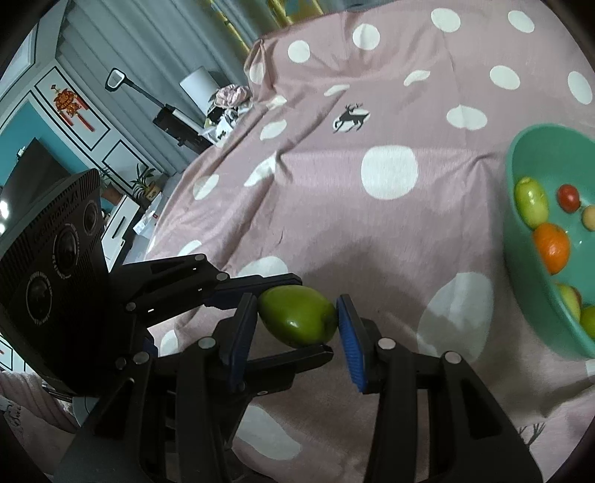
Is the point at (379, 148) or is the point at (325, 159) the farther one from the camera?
The point at (325, 159).

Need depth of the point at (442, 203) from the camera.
0.184 metres.

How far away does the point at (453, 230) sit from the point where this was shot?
0.161 metres.

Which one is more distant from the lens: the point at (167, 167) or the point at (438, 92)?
The point at (167, 167).

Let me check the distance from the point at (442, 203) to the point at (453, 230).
0.036 metres.

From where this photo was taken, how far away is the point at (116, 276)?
0.116 metres.

